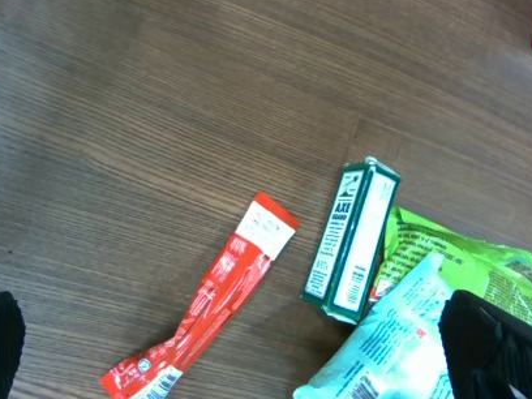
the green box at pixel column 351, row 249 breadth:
1.4 inches.
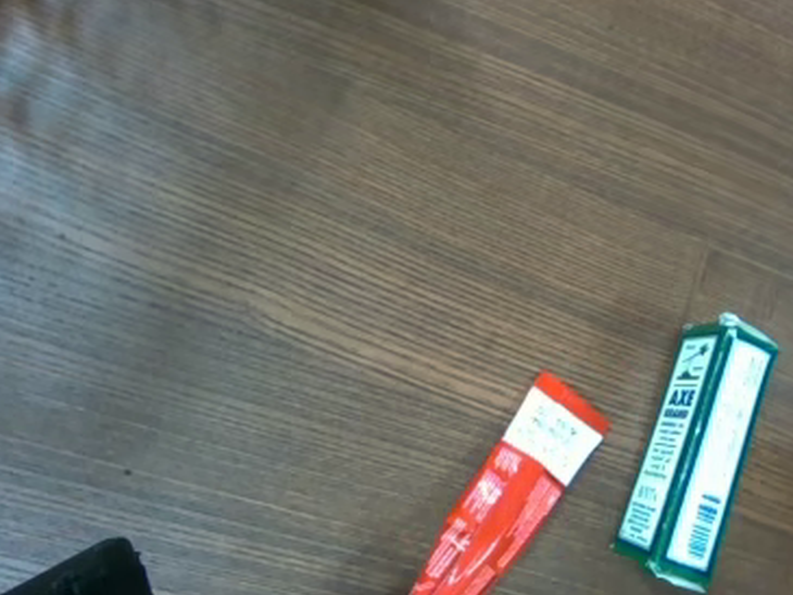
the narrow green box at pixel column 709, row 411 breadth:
1.4 inches.
